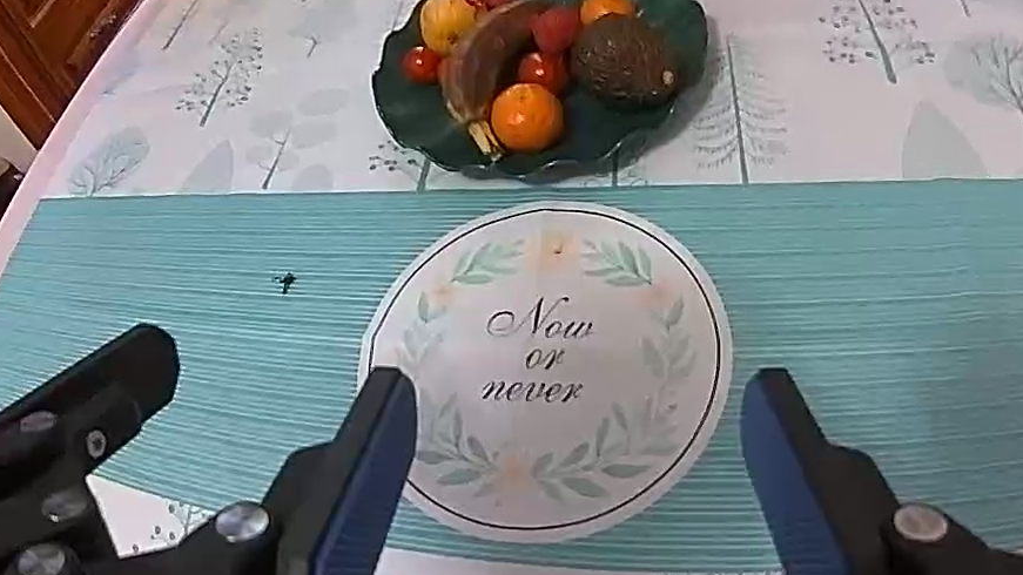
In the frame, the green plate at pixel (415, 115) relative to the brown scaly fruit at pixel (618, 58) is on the left.
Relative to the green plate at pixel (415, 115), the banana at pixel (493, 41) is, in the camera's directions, 5.7cm to the right, 4.9cm up and 1.4cm back.
